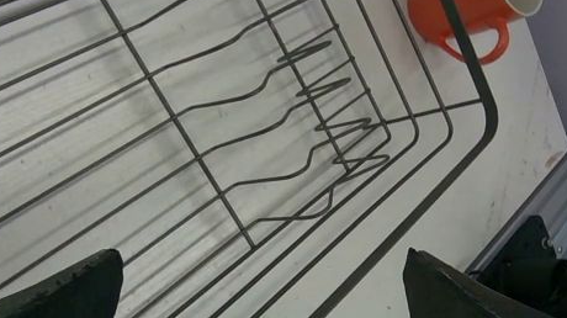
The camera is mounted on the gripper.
Operator: How far across, left or right, is the handle from the jaws (inches)? Answer in JSON. Count right as positive.
Robot: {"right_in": 8}
Operator: teleop check: sideways distance from claw to the dish rack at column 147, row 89 (inches)? Answer in JSON. Positive means right.
Robot: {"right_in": -3}
Operator: How far ahead of the fingertips, along the gripper's axis, is the dish rack (inches)? Answer in JSON.
Robot: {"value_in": 8}
Operator: If I'm looking through this camera, how far away is the handle (inches)? Answer in JSON.
Robot: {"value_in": 17}
